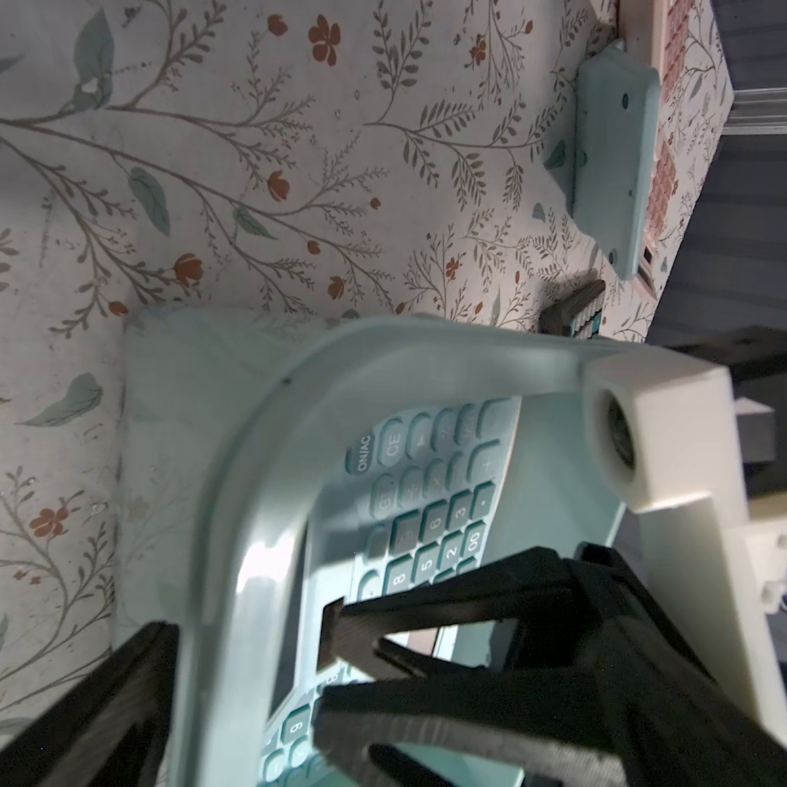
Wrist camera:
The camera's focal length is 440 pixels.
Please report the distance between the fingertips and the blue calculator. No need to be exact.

~9 cm.

